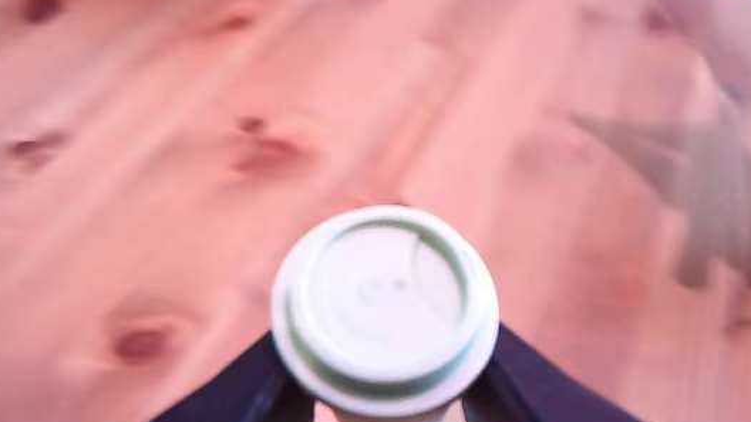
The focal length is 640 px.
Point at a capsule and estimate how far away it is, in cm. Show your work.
Location: (384, 311)
Edge pixels: (298, 241), (469, 385)
Apparent size = sqrt((469 - 298)^2 + (385 - 241)^2) = 224 px
Physical size ≈ 3.2 cm
Distance from the camera = focal length * physical size / apparent size = 640 * 3.2 / 224 = 9.1 cm
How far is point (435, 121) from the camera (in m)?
0.403
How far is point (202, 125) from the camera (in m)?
0.387
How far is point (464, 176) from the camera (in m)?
0.374
